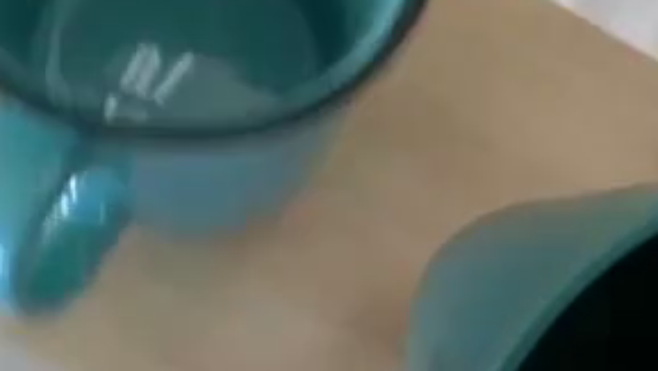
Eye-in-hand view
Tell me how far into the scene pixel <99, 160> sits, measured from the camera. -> 0.149 m
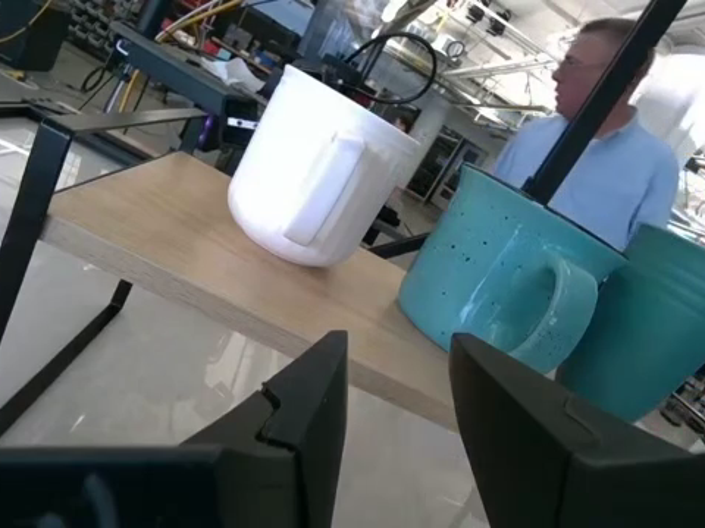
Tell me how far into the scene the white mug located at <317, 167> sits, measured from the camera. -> 0.233 m
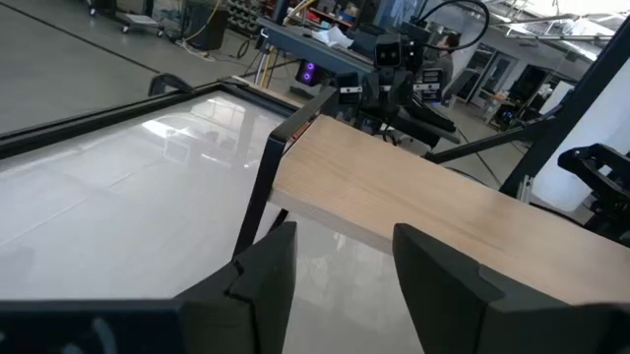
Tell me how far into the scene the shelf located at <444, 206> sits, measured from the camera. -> 0.286 m
